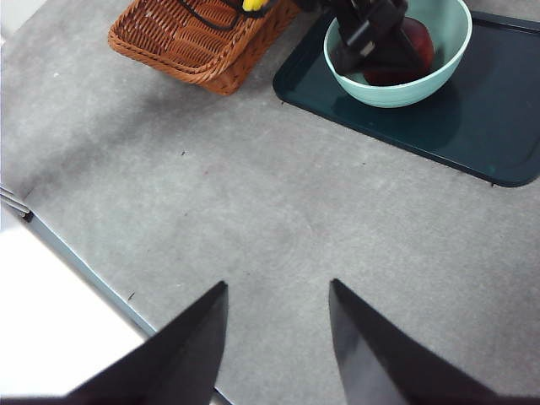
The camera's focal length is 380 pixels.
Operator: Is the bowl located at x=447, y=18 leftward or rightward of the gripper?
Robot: Right
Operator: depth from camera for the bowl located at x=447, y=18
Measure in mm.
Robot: 325 millimetres
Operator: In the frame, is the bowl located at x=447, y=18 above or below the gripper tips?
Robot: Above
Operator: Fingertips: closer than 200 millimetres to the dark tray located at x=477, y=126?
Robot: Nope
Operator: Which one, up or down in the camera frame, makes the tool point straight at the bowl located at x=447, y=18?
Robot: Up
